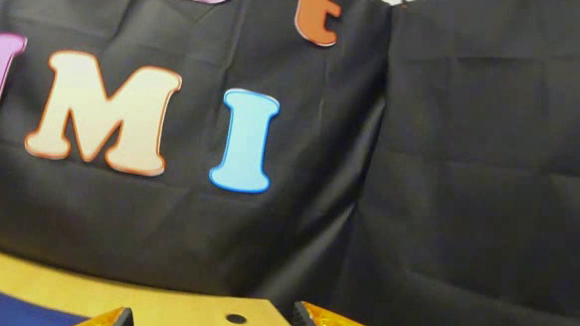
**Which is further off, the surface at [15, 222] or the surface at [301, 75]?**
The surface at [301, 75].

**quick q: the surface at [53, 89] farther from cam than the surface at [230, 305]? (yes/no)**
No.

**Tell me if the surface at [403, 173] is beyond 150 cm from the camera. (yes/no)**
No.

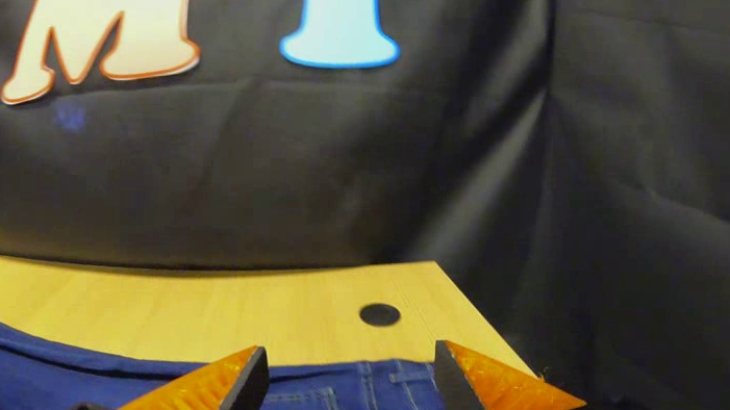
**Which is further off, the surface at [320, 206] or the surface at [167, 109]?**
The surface at [320, 206].

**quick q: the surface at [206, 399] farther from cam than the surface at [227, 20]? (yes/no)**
No.

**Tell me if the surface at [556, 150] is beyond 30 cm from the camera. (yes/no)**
Yes.

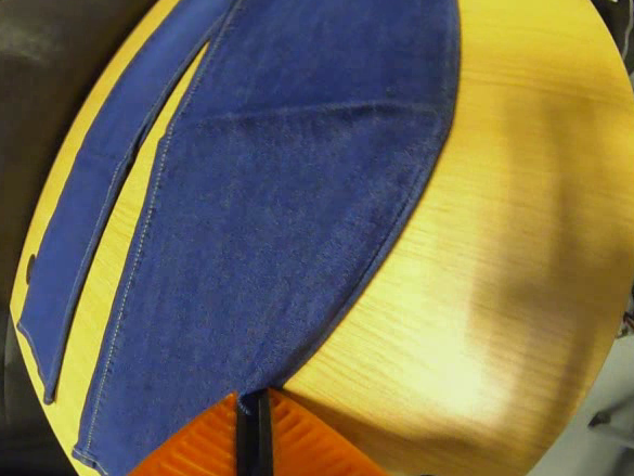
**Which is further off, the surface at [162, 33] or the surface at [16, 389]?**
The surface at [16, 389].

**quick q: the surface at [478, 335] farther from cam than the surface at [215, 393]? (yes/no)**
No.

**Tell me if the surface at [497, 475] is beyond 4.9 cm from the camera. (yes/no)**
Yes.

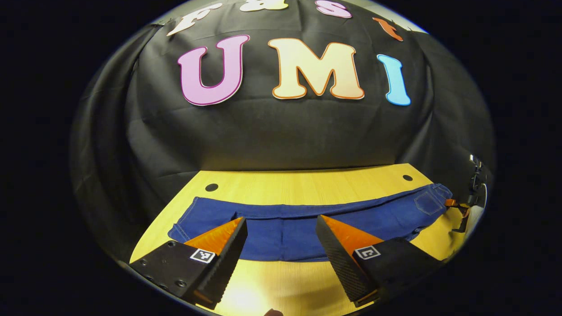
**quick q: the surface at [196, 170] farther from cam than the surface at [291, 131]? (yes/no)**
Yes.

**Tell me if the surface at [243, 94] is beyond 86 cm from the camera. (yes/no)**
No.

